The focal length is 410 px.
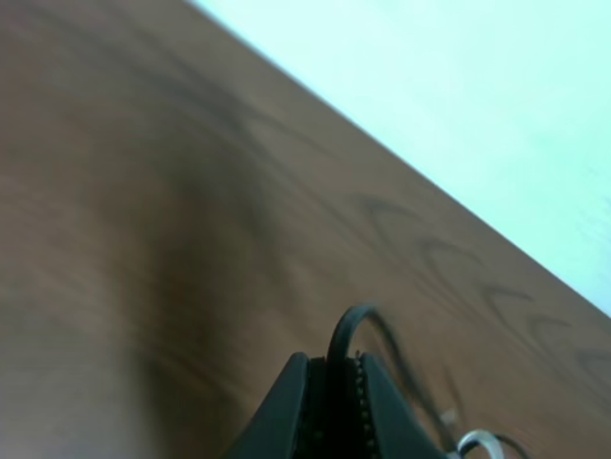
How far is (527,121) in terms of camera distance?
0.43 m

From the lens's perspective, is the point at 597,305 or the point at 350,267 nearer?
the point at 350,267

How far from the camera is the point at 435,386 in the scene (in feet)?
1.43

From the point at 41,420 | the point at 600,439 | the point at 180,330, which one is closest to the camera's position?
the point at 41,420

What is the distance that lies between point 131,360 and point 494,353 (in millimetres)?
406

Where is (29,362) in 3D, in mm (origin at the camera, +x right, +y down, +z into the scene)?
(-188, 91, 295)

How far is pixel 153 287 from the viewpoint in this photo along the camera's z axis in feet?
1.14

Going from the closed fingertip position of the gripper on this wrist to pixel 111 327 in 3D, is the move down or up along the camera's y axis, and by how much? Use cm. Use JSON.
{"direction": "down", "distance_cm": 4.0}

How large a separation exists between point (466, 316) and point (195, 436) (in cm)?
33.4

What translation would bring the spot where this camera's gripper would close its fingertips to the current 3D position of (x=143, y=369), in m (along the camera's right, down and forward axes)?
(-0.129, 0.072, 0.228)

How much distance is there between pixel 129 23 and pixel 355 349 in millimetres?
399

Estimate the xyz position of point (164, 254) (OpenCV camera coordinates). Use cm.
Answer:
(-11.9, 2.1, 36.1)

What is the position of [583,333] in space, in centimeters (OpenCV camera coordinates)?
(41.9, 15.7, 59.0)

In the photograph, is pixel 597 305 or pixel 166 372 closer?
pixel 166 372

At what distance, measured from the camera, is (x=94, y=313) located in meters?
0.32

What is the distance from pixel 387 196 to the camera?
50.5 centimetres

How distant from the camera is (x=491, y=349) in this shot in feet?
1.62

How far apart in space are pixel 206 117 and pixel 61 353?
247 millimetres

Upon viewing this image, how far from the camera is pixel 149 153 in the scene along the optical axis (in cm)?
38.7

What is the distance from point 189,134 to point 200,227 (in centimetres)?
9.7

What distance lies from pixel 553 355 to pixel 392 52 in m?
0.45

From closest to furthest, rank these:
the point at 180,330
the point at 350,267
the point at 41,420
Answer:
the point at 41,420 → the point at 180,330 → the point at 350,267

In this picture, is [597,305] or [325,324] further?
[597,305]

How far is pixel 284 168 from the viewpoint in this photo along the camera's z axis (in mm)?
450

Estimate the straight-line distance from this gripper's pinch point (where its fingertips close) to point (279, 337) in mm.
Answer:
293

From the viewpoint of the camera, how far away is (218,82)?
451 millimetres

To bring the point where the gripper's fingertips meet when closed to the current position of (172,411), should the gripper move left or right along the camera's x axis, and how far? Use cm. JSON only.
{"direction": "left", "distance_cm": 10.7}
